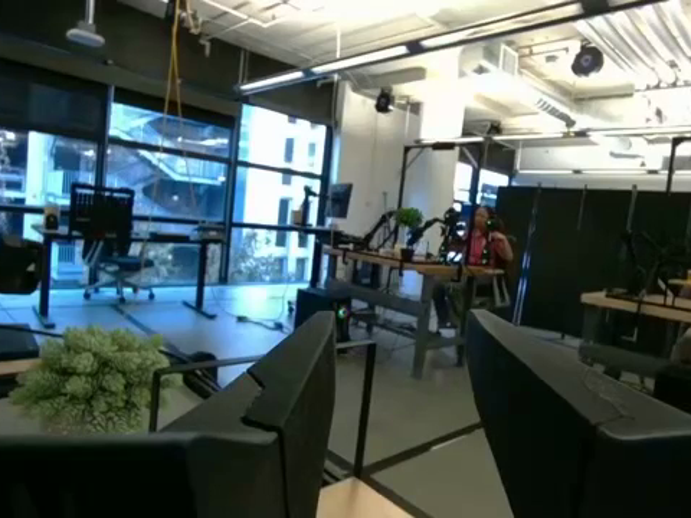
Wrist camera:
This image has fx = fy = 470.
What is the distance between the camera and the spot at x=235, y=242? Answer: around 15.6 feet
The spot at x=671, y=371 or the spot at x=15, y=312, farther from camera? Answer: the spot at x=15, y=312
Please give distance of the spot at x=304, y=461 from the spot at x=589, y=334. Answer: around 10.1 feet
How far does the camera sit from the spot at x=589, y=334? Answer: around 9.0 feet
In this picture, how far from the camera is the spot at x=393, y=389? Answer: around 9.5 feet
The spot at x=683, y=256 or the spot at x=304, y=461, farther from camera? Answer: the spot at x=683, y=256
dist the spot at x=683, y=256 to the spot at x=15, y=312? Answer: around 14.0 feet
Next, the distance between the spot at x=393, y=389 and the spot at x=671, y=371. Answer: around 4.9 feet
